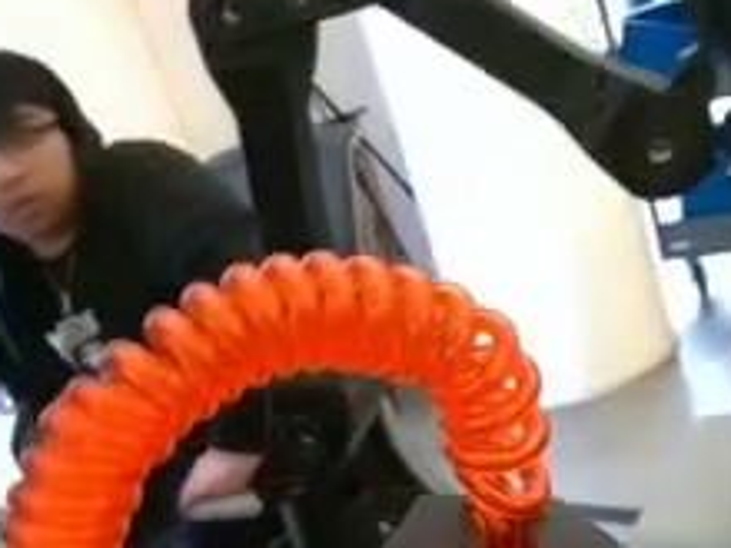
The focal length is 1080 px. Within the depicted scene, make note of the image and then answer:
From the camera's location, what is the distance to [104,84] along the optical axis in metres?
3.170

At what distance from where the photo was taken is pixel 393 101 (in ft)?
10.336

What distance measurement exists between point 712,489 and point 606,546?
781mm

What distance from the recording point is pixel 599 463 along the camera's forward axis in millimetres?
2745

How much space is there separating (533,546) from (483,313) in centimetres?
2.2

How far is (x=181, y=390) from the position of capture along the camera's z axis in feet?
0.328

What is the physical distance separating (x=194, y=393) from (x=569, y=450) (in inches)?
113.16

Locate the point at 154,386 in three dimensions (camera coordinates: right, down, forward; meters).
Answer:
(-0.019, 0.011, 0.100)

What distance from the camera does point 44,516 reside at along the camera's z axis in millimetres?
98

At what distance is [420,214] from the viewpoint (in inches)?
129.60

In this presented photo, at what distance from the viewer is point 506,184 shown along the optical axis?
3.140 m

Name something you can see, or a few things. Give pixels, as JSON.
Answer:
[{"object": "orange spiral coil ring", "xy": [264, 469]}]

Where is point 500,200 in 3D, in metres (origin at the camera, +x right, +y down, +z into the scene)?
(0.393, -0.208, 3.160)

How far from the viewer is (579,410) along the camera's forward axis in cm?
312.3
